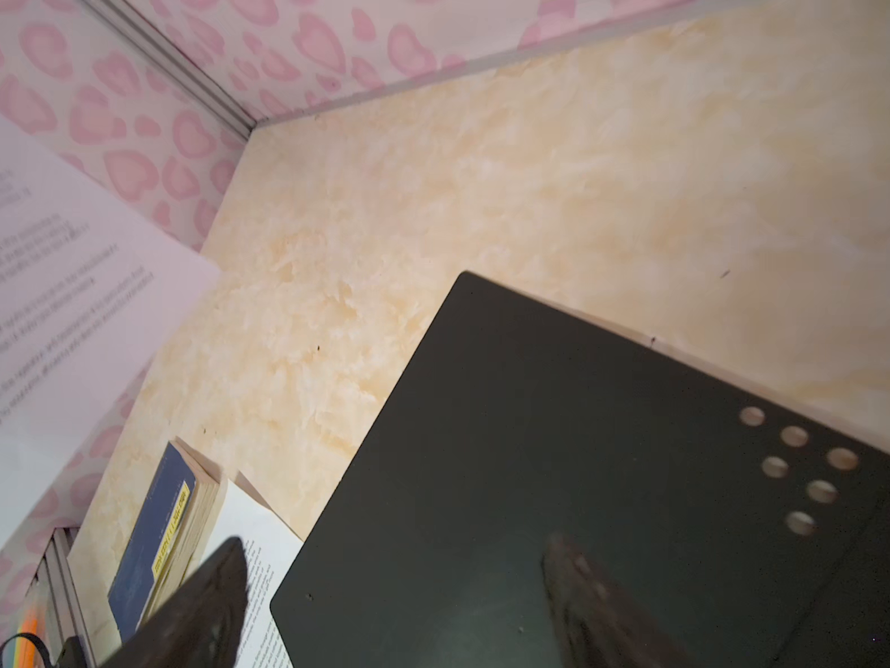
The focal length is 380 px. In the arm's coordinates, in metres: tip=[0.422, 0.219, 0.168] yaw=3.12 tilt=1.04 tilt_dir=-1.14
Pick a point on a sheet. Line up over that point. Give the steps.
Sheet: at (248, 521)
Going straight down, the gripper lands at: (555, 536)
Offset right in the image ≈ -0.282 m
Offset up in the image ≈ 0.008 m
Image right, in the arm's axes = (cos(yaw), sin(yaw)) = (cos(3.12), sin(3.12)) = (-1.000, 0.022)
Image up, in the arm's axes = (-sin(yaw), cos(yaw)) = (-0.022, -1.000)
Move = offset right · image right + offset up · image up = -0.282 · (-1.000, 0.022) + 0.008 · (-0.022, -1.000) = (0.282, -0.014) m
New position = tip + move = (0.422, 0.219) + (0.282, -0.014) = (0.704, 0.205) m
Distance to move = √(0.282² + (-0.014)²) = 0.282 m
Lined up before moving (within 0.02 m)? 0.282 ≥ 0.02, so no
